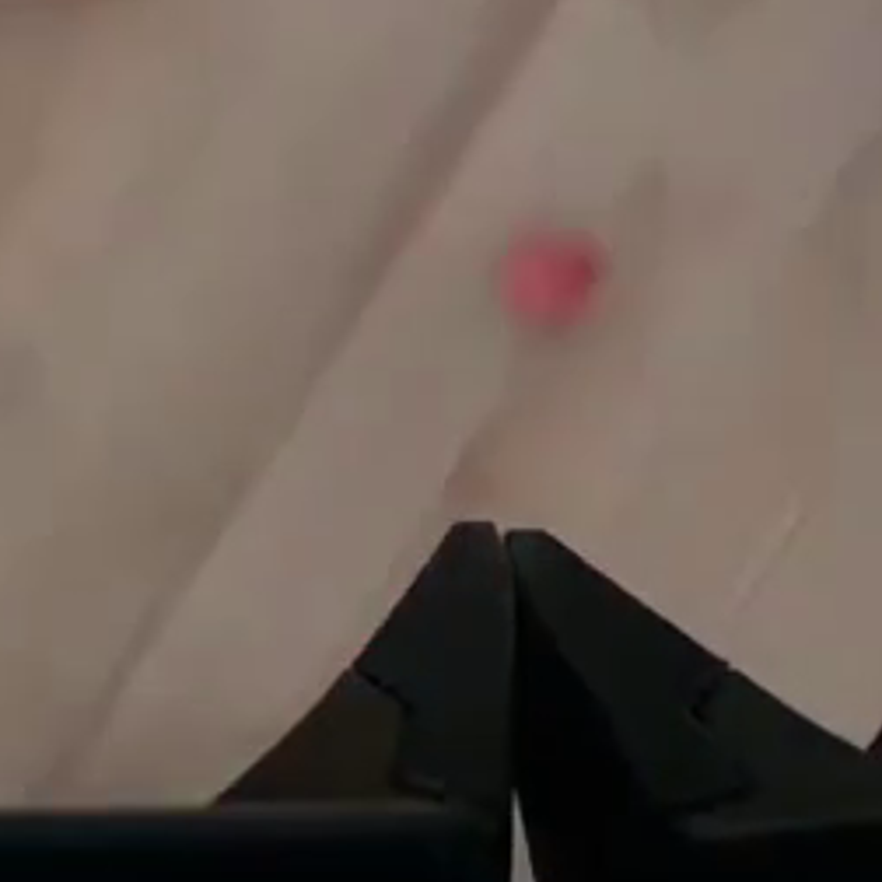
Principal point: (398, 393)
Could you estimate the x, y, z coordinates of the small red cherry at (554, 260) relative to the camera? I'd like them in centimeters, and the axes are x right, y down, z forward.
=> (4.5, -3.8, 32.7)
